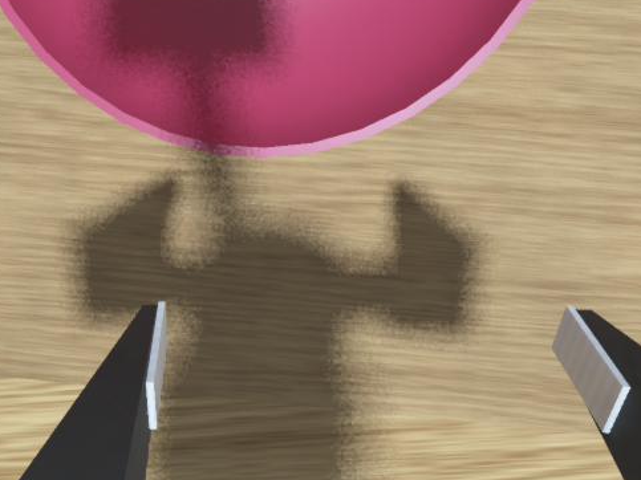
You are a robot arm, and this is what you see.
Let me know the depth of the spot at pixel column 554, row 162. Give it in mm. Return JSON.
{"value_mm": 249}
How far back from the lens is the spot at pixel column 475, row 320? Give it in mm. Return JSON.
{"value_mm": 269}
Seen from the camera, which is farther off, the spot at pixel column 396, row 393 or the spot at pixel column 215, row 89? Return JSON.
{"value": "spot at pixel column 396, row 393"}
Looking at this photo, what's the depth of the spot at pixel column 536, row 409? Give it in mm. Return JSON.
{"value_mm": 283}
